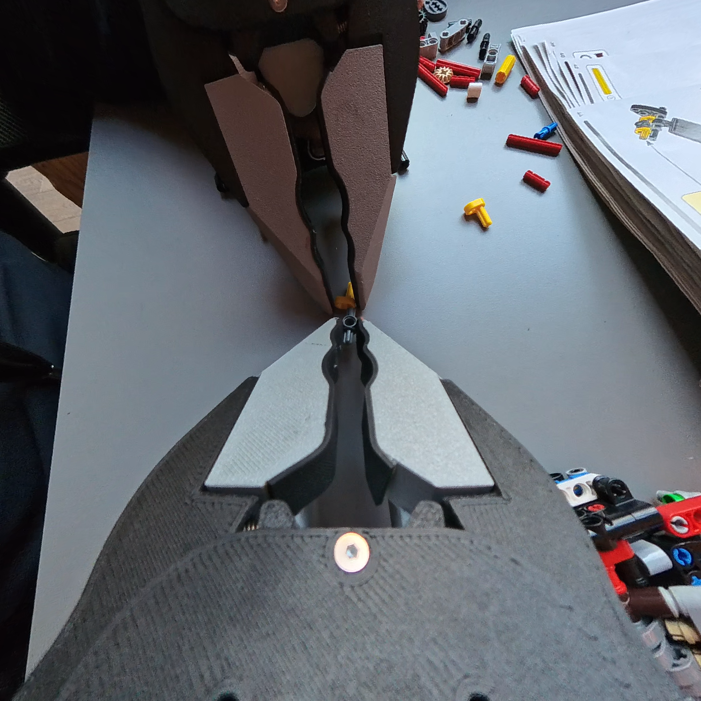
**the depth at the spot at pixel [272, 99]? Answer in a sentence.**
The camera is 10.9 centimeters from the spot at pixel [272, 99].

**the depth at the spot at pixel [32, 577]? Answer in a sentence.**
The camera is 18.2 centimeters from the spot at pixel [32, 577].

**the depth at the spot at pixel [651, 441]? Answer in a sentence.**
The camera is 13.2 centimeters from the spot at pixel [651, 441].

